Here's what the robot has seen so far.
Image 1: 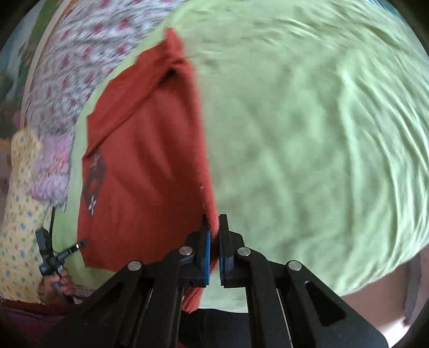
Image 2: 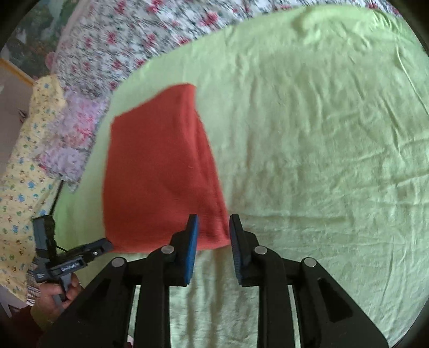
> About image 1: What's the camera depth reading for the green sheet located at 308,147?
I'd estimate 118 millimetres.
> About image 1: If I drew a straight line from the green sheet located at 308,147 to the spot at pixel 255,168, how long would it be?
50 millimetres or so.
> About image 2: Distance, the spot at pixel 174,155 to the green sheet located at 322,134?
That's roughly 176 millimetres.
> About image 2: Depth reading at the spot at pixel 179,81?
It's roughly 310 millimetres from the lens.
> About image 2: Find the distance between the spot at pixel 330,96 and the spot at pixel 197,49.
Looks like 316 millimetres.
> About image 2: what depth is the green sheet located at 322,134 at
The green sheet located at 322,134 sits about 144 millimetres away.
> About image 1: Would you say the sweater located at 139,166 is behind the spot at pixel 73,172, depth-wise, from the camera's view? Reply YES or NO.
NO
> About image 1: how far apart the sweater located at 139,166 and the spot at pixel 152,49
Estimated: 367 millimetres.
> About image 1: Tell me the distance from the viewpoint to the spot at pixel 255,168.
Maybe 139 millimetres.
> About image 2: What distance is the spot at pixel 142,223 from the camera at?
Maybe 198 millimetres.
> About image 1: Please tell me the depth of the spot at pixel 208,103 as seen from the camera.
It's 185 millimetres away.
